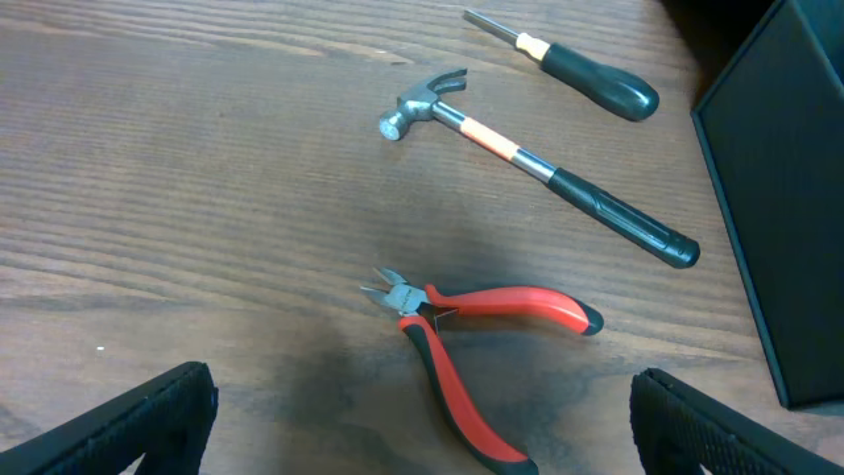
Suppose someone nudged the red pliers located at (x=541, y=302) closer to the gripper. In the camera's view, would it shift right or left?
left
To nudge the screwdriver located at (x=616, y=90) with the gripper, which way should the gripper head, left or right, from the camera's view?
right
